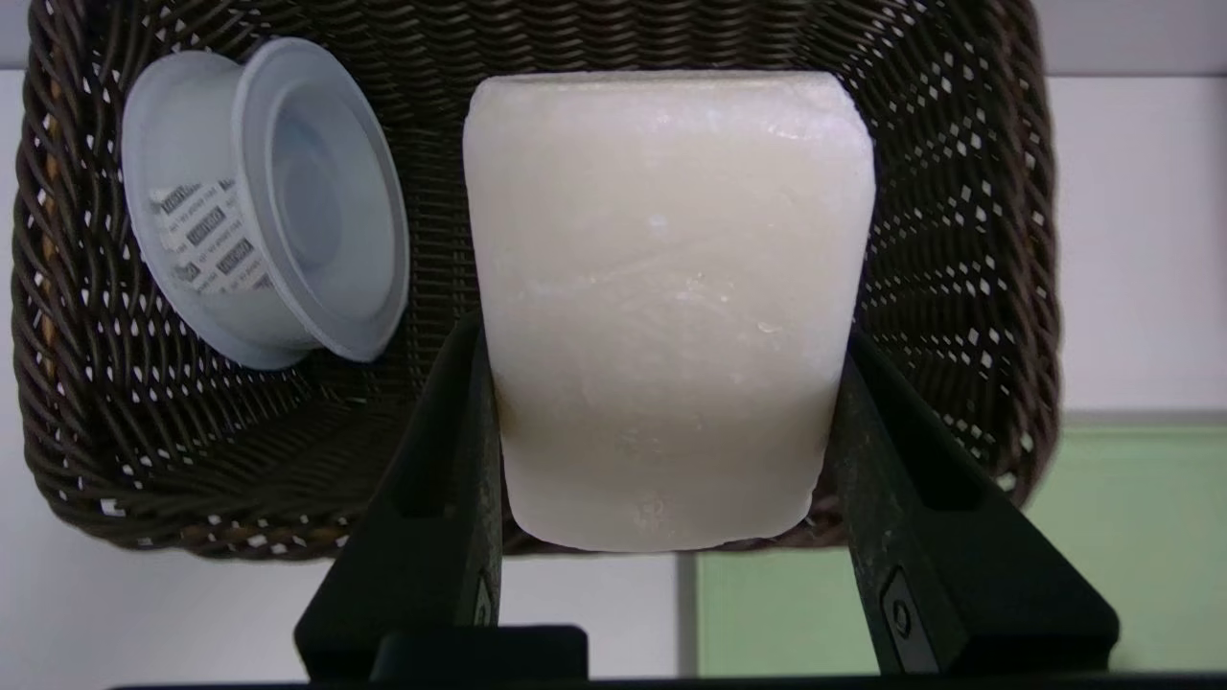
Prompt: Can you estimate how wide the pale white soap-like block at (666,288) actually is? [cm]
Response: It's about 6 cm across.

Prompt: Where along the depth axis is the white plastic cup at (259,207), counting from the camera? [cm]
Response: Close to 17 cm.

